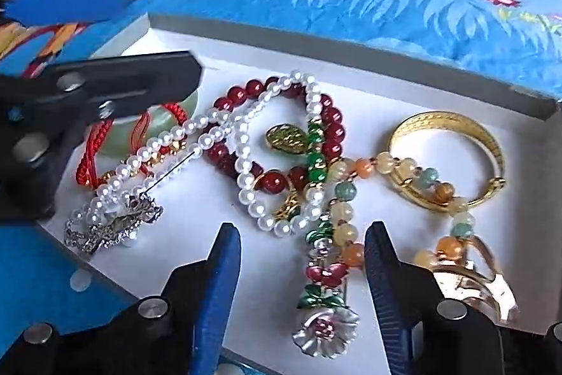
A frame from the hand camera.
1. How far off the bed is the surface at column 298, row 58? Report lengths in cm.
1.5 cm
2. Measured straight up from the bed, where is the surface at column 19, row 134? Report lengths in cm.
10.9 cm
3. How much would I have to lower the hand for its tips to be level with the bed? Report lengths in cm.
3.5 cm
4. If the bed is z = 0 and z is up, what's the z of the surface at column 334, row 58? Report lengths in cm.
2.0 cm
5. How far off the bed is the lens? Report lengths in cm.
15.4 cm
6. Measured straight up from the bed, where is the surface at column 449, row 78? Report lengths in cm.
2.4 cm
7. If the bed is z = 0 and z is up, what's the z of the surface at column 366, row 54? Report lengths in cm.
2.7 cm
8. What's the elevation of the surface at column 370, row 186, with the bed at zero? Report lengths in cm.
0.0 cm
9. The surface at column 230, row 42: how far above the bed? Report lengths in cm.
1.7 cm
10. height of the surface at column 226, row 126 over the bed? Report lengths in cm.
1.7 cm
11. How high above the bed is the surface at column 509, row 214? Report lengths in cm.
0.0 cm
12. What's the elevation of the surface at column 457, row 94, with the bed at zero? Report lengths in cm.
1.6 cm
